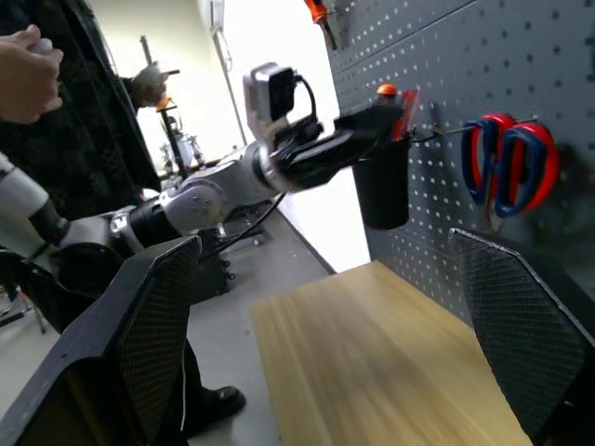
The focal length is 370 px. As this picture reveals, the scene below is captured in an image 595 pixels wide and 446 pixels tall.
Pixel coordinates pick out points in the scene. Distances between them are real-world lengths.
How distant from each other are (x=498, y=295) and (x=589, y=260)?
11.34 inches

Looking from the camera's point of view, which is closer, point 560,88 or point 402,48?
point 560,88

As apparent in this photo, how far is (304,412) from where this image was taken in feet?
1.379

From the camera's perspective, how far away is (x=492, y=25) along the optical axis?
323 mm

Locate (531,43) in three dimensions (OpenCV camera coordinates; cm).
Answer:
(19.2, -14.4, 29.3)

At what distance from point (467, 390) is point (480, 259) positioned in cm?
37.7

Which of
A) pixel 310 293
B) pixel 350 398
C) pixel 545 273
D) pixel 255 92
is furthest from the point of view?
pixel 310 293

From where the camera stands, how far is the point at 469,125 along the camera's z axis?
1.055ft

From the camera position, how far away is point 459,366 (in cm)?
42.7

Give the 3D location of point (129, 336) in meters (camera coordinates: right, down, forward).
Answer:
(-0.028, 0.019, 0.062)

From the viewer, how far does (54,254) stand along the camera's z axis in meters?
0.376

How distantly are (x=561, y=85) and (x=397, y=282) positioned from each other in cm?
44.3

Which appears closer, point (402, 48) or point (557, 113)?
point (557, 113)

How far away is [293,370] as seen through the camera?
49.8cm

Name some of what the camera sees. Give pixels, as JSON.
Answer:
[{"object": "person", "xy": [65, 122]}]

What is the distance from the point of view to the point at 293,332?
59.2 centimetres

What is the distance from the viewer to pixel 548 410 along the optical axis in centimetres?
6.6
